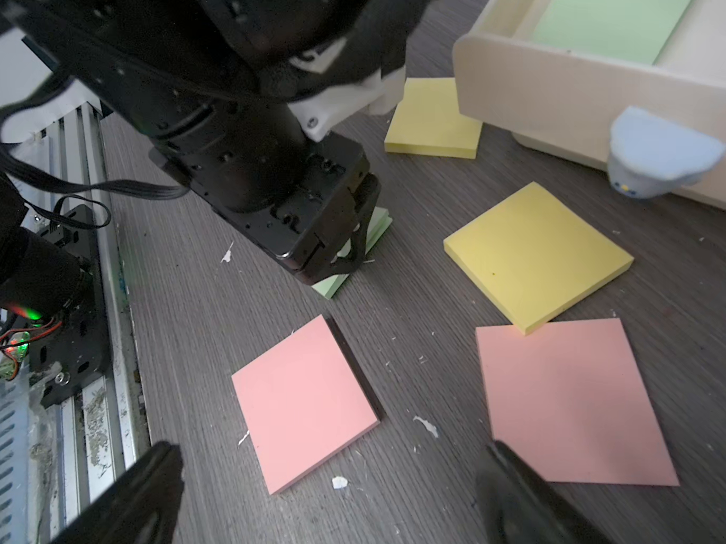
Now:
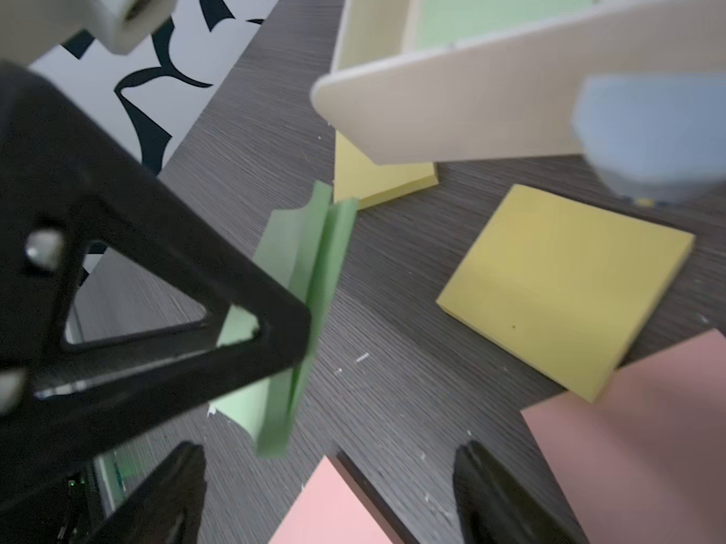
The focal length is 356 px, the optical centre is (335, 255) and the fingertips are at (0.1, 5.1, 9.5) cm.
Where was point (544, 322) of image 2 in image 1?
[515, 278]
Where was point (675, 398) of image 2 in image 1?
[576, 349]
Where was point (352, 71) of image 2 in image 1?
[492, 37]
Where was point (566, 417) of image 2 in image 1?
[504, 340]
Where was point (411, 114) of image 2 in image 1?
[515, 89]
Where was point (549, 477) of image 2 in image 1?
[478, 374]
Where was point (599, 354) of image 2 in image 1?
[542, 307]
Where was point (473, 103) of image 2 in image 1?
[558, 99]
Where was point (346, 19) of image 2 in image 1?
out of view
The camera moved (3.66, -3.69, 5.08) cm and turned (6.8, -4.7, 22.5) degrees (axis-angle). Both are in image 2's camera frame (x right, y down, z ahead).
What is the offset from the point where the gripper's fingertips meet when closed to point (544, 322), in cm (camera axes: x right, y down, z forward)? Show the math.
Match in image 1: (515, 278)
Lens distortion: small
Corrected for the turn = (515, 278) rotated by (-6.8, 4.7, -22.5) degrees = (556, 241)
Disparity in y = 241 − 322 = -81 px
Pixels from centre = 241 − 255 = -14 px
Depth = (focal length × move down − pixels from centre × move ahead) / disparity = (356 × (-3.69) − (-14) × 5.08) / (-81) = (-1313.64 − (-71.12)) / (-81) = -1242.52 / (-81) = 15.3 cm
Right of the camera ≈ 9.0 cm
Down from the camera ≈ 2.7 cm
Offset = (right, down, depth) − fingertips = (9.0, 2.7, 15.3) − (0.1, 5.1, 9.5) = (8.9, -2.4, 5.8) cm
Between the fingers? no
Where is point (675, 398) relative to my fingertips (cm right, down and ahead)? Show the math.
Match in image 1: (576, 349)
Lens distortion: small
Corrected for the turn = (576, 349) rotated by (-6.8, 4.7, -22.5) degrees = (656, 286)
Disparity in y = 286 − 398 = -112 px
Pixels from centre = 286 − 255 = 31 px
Depth = (focal length × move down − pixels from centre × move ahead) / disparity = (356 × (-3.69) − 31 × 5.08) / (-112) = (-1313.64 − 157.48) / (-112) = -1471.12 / (-112) = 13.1 cm
Right of the camera ≈ 12.6 cm
Down from the camera ≈ 4.9 cm
Offset = (right, down, depth) − fingertips = (12.6, 4.9, 13.1) − (0.1, 5.1, 9.5) = (12.5, -0.2, 3.6) cm
Between the fingers? no
